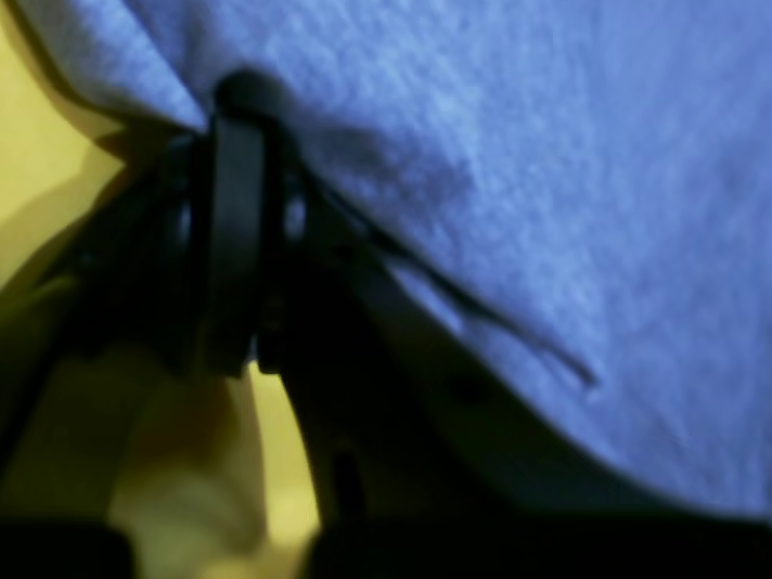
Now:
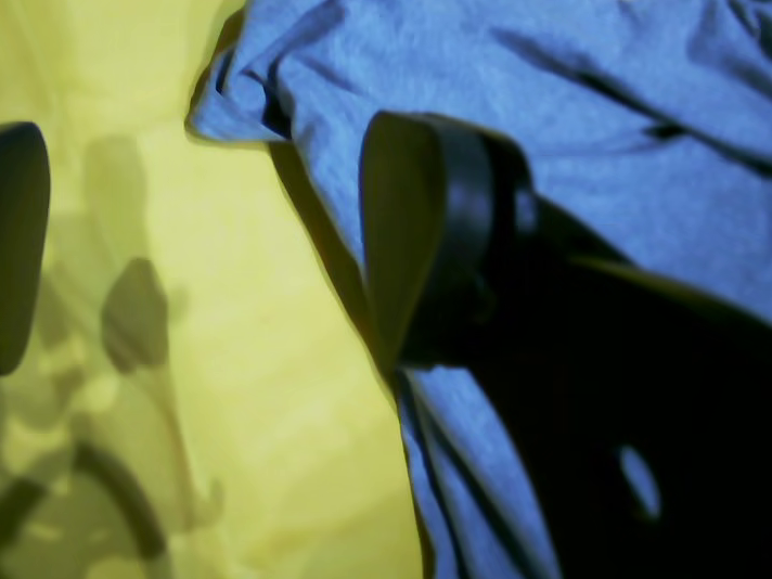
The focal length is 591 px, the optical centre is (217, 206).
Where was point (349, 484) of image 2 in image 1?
out of view
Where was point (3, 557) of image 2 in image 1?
out of view
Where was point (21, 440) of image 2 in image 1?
out of view
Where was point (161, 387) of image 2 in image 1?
out of view
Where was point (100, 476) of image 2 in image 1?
out of view
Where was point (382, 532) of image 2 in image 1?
out of view
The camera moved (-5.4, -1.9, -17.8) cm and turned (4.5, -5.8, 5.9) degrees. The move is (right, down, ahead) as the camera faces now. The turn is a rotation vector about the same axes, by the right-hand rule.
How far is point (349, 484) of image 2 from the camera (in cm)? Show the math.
In image 1: out of view, so can't triangulate
Depth ≈ 25.6 cm
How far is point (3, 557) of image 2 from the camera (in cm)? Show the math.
In image 1: out of view, so can't triangulate
Depth ≈ 22.5 cm
